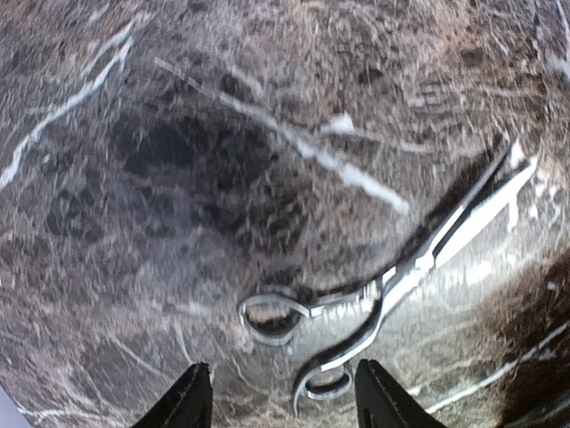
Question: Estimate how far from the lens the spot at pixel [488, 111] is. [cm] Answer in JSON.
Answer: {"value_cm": 9.9}

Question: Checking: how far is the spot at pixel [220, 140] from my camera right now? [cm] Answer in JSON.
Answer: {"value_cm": 11.2}

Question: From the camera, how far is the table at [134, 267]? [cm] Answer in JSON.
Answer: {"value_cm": 12.9}

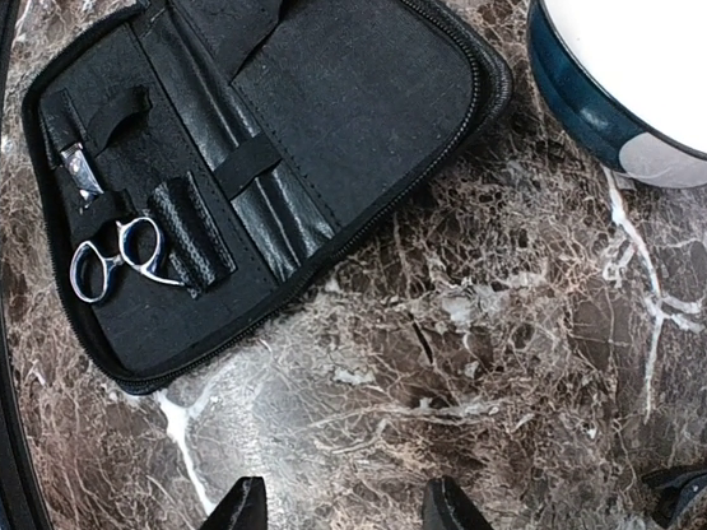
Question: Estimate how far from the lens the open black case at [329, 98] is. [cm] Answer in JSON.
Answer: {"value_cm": 16.3}

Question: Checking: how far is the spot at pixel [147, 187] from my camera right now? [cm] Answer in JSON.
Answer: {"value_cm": 19.2}

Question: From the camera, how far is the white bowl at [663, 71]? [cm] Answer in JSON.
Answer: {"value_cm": 10.9}

